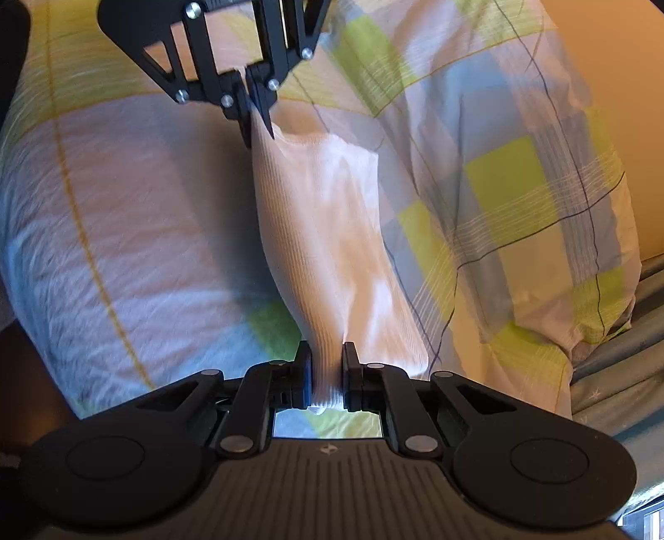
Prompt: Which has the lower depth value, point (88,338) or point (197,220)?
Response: Point (88,338)

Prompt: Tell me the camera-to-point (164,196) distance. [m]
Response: About 0.16m

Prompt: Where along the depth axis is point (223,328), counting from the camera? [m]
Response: About 0.16m

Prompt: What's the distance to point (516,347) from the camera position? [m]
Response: About 0.53m

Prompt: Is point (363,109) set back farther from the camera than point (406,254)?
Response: Yep

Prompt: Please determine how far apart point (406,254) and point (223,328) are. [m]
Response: About 0.28m

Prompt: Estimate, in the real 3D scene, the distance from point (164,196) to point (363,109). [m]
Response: About 0.42m

